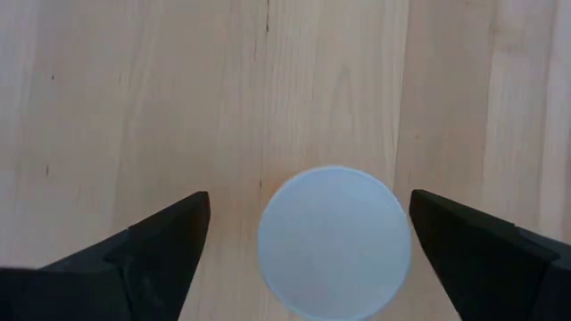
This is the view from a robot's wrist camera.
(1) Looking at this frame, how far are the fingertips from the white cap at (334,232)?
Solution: Looks like 0.028 m.
